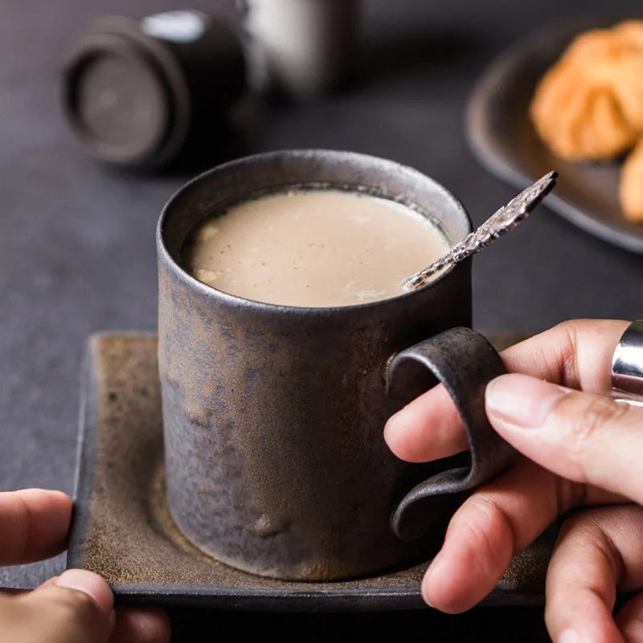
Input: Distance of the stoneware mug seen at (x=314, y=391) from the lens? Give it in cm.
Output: 36 cm.
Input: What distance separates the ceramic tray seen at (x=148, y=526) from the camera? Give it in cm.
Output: 40 cm.
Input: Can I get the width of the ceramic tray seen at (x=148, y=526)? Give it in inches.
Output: 5 in.
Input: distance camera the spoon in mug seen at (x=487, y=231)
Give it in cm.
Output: 35 cm.
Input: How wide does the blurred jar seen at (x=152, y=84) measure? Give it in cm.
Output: 6 cm.
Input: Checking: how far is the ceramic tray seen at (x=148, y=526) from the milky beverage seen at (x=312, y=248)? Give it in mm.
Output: 86 mm.
